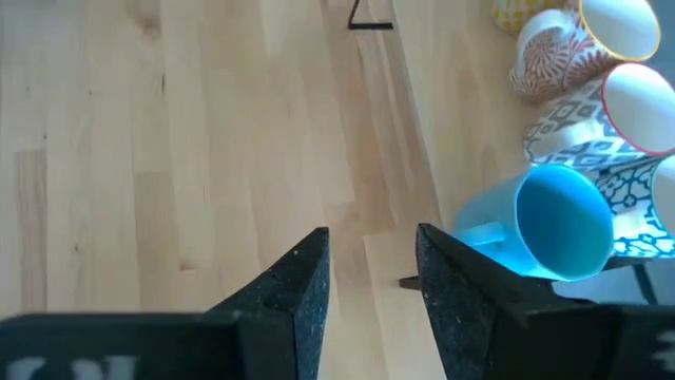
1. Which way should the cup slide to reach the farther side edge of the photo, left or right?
left
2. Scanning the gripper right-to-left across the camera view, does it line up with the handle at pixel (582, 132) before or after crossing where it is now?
before
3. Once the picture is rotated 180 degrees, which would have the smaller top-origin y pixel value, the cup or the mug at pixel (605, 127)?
the cup
